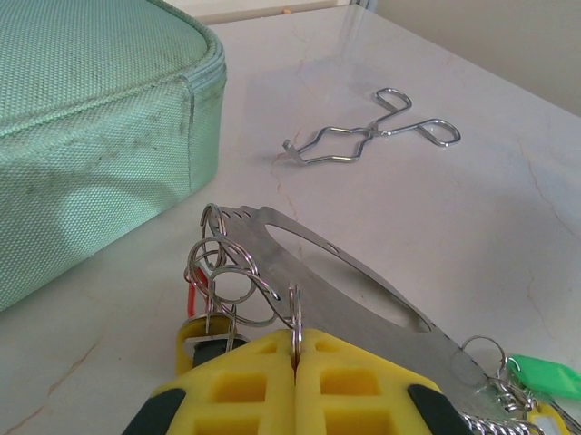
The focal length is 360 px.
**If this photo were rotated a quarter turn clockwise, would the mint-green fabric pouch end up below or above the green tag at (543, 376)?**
above

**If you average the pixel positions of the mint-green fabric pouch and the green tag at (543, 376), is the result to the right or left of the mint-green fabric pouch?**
right

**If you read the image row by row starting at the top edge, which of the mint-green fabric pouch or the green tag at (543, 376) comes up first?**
the mint-green fabric pouch

